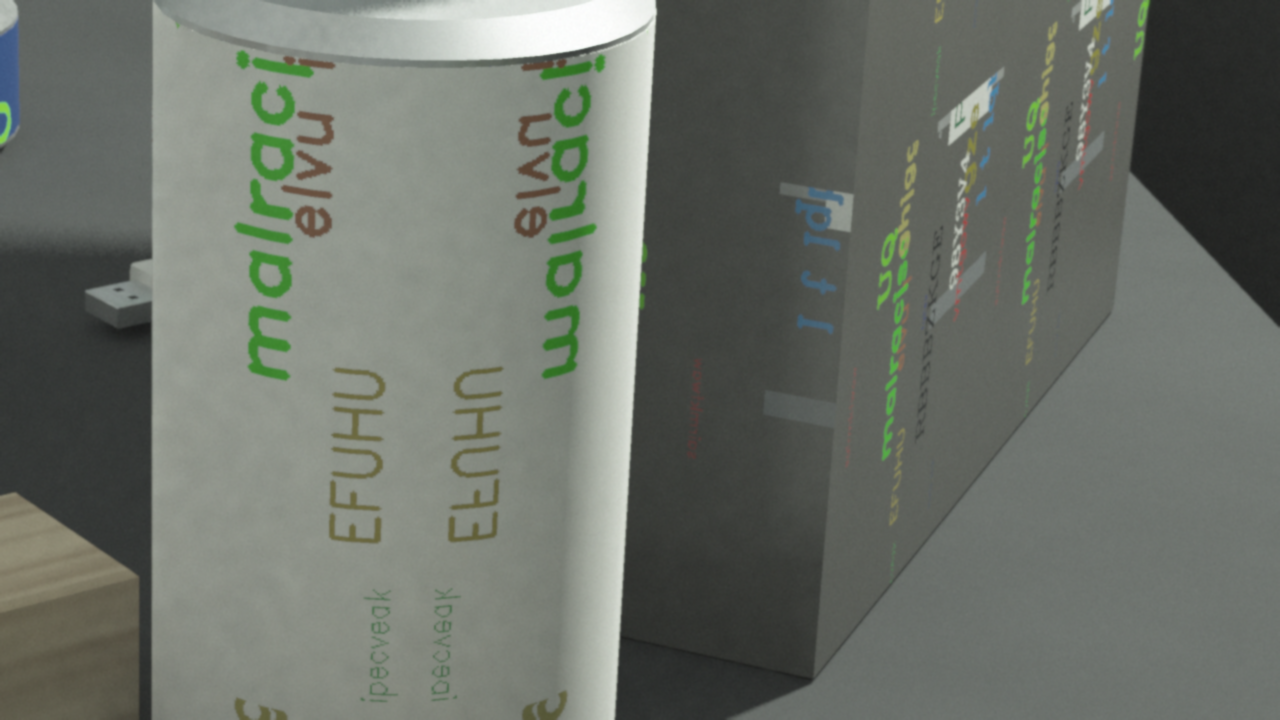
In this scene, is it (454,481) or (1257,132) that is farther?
(1257,132)

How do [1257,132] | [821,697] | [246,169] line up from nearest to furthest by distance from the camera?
[246,169]
[821,697]
[1257,132]

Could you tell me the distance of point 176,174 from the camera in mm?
412

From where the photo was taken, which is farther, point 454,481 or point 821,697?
point 821,697

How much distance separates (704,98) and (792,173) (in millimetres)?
17

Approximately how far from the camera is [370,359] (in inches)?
15.95

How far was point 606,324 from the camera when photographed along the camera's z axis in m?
0.421

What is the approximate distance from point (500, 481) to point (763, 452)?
0.283ft

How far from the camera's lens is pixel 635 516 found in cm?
50.5

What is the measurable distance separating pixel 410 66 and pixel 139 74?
0.425m

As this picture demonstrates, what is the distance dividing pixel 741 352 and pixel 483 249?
9.5 centimetres

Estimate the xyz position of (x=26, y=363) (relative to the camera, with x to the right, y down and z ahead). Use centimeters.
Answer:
(-11.8, 0.1, 61.3)

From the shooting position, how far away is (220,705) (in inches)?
16.94

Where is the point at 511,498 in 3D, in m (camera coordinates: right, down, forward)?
(-0.017, 0.018, 0.417)

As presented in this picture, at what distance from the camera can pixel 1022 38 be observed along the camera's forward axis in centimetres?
55.6

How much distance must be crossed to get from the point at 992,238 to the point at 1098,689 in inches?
3.65

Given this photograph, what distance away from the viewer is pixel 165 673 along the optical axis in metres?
0.440

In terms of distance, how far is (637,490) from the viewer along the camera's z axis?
1.653ft

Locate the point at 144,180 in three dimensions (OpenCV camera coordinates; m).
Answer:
(-0.112, -0.041, 0.723)

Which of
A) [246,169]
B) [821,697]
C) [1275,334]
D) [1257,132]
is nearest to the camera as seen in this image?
[246,169]

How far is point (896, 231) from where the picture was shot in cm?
50.1

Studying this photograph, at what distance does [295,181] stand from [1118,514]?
0.223 metres

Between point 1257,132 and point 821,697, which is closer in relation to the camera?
point 821,697
